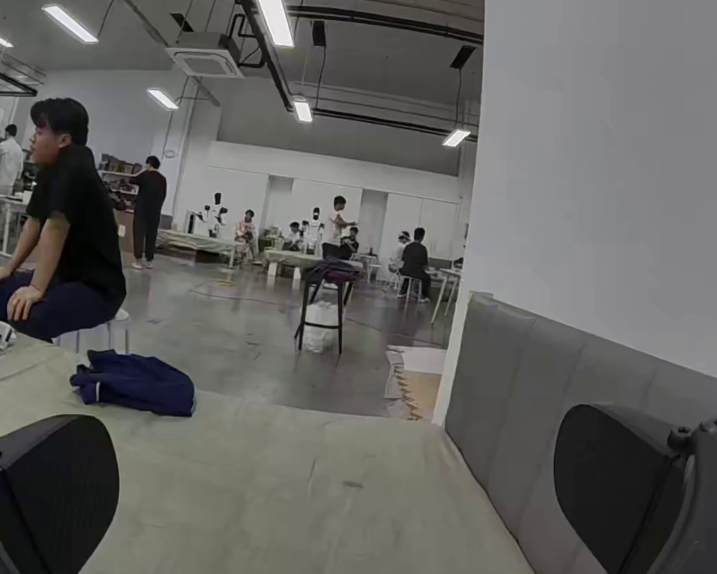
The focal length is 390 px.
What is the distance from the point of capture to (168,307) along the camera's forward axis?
11.777ft

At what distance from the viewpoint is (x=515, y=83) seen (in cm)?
106.5

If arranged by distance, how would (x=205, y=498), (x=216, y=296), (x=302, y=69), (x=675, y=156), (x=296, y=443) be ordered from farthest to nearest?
1. (x=302, y=69)
2. (x=216, y=296)
3. (x=296, y=443)
4. (x=205, y=498)
5. (x=675, y=156)

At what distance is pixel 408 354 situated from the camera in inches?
136.07

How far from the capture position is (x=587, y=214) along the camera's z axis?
688 mm

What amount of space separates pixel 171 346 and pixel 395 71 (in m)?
8.171

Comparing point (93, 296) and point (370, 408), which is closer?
point (93, 296)

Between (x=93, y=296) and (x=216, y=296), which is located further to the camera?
(x=216, y=296)

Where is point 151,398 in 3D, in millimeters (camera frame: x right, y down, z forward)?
(-466, 270, 795)

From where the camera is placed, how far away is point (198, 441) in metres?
0.742

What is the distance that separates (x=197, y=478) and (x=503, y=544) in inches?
21.32

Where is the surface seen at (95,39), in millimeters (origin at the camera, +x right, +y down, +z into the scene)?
(-4159, -3747, 4293)

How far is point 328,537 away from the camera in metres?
0.547

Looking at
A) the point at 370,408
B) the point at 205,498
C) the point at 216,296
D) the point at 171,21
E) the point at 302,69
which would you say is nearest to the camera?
the point at 205,498

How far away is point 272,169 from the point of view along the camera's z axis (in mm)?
8035

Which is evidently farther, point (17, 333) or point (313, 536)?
point (17, 333)

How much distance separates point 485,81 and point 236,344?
8.311 ft

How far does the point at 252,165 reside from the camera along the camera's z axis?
26.225 ft

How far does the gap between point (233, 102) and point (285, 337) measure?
673.4 cm

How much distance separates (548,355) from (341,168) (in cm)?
804.3

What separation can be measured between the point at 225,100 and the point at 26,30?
6.047 m

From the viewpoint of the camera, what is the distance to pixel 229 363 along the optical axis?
254.1 cm

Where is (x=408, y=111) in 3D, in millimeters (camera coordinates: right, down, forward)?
(1285, -4310, 8946)
